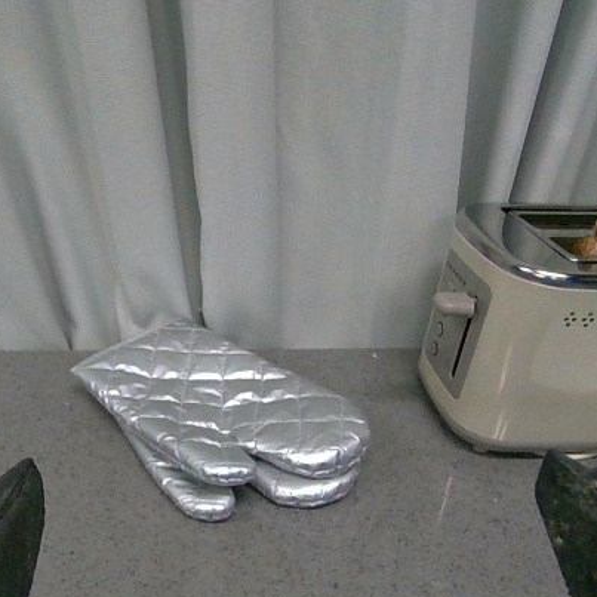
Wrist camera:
* **finger-to-toaster gap:** 43.7 centimeters
